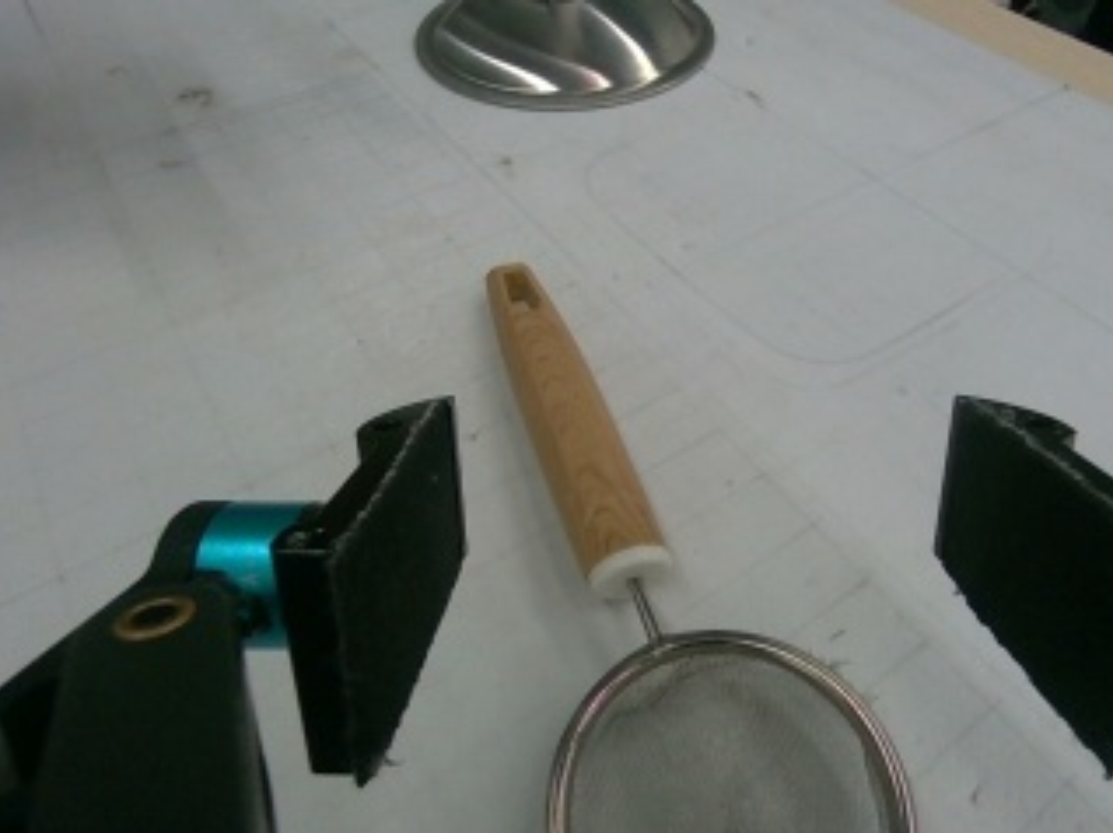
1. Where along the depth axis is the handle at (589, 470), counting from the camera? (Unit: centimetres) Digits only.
18.6
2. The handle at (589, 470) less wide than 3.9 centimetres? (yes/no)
Yes.
